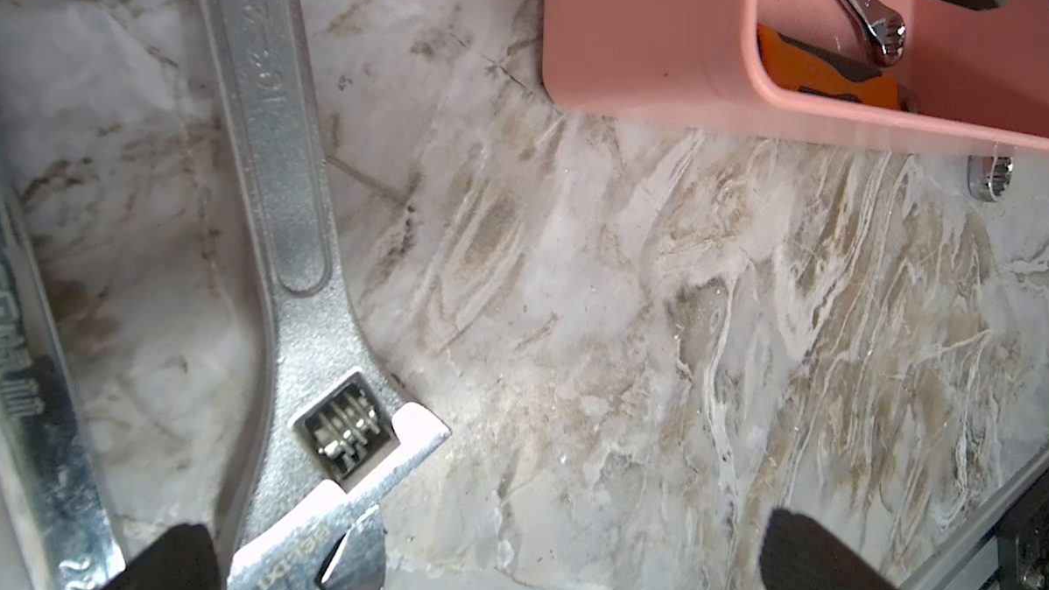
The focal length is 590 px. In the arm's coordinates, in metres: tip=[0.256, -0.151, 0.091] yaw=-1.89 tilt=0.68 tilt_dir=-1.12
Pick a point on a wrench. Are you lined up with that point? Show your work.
Wrench: at (346, 437)
Where the gripper would land if it went straight down: (363, 417)
Gap right in the picture ~ -0.005 m
Gap up in the picture ~ -0.004 m
Picture right, in the arm's axes = (cos(yaw), sin(yaw)) = (cos(-1.89), sin(-1.89)) = (-0.314, -0.949)
Picture up, in the arm's axes = (-sin(yaw), cos(yaw)) = (0.949, -0.314)
Move = gap right * picture right + gap up * picture up = -0.005 * (-0.314, -0.949) + (-0.004) * (0.949, -0.314) = (-0.002, 0.006) m
Target = tip + move = (0.256, -0.151) + (-0.002, 0.006) = (0.254, -0.145) m
Distance to move = sqrt((-0.002)**2 + 0.006**2) = 0.006 m
Lined up (within 0.02 m)? 0.006 < 0.02, so yes
